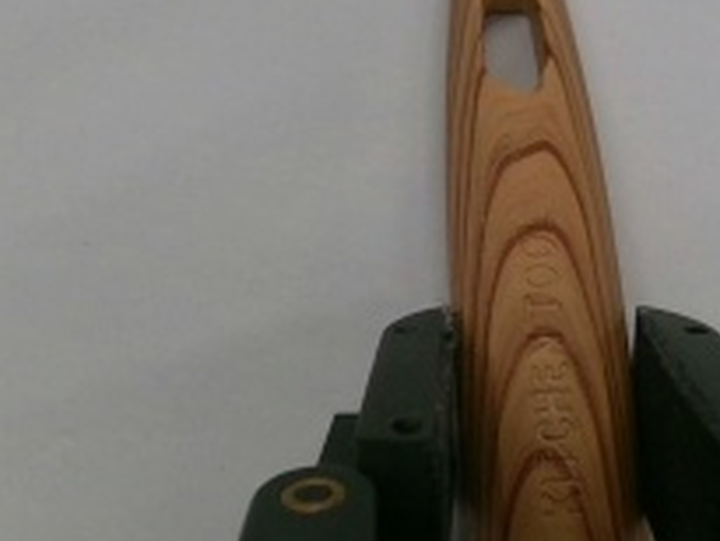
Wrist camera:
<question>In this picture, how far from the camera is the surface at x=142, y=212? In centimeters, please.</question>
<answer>12.2 cm</answer>
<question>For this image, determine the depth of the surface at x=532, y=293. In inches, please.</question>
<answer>3.4 in</answer>
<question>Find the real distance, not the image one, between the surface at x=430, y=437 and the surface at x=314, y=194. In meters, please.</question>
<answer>0.059 m</answer>
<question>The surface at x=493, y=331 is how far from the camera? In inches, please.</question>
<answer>3.4 in</answer>
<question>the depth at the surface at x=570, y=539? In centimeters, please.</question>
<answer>7.5 cm</answer>
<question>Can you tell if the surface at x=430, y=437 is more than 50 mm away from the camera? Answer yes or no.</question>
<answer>yes</answer>
